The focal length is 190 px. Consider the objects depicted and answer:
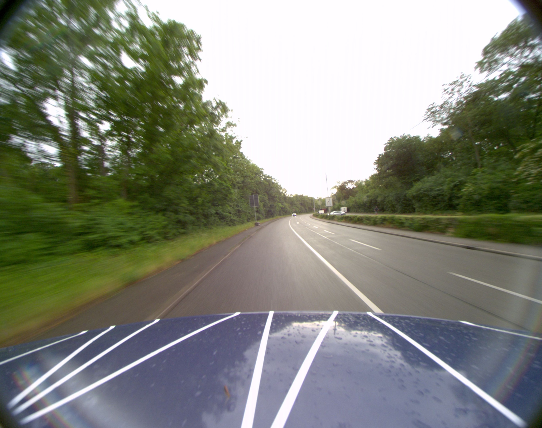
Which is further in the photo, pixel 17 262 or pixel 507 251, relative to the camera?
pixel 507 251

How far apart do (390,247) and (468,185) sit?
19912mm

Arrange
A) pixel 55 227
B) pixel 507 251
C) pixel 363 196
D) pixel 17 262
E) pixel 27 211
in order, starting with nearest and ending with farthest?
pixel 17 262 → pixel 55 227 → pixel 27 211 → pixel 507 251 → pixel 363 196

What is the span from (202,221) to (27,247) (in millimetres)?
12092

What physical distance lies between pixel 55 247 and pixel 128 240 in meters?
2.11

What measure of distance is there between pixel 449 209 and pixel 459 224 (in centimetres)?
2069

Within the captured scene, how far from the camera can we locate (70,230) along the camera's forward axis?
5.58 metres

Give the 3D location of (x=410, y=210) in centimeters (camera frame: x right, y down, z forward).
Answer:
(2870, -114, 3957)

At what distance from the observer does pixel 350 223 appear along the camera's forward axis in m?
22.8

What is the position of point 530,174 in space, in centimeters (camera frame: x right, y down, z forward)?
(2215, -358, 1630)

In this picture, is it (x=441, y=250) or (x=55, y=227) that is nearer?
(x=55, y=227)

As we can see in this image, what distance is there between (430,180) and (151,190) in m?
36.5

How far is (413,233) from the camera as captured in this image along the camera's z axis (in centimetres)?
1201

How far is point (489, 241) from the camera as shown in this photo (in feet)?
25.4

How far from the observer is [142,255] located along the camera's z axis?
7.87 meters

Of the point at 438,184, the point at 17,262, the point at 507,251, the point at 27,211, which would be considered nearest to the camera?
the point at 17,262

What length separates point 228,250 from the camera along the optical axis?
343 inches

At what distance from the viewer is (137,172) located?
9289mm

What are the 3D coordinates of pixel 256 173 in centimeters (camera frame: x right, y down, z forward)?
(-406, -1101, 4877)

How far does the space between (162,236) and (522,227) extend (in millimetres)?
15197

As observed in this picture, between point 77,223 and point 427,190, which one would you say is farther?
point 427,190

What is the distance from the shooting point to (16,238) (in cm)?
553

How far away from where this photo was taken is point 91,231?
22.8ft
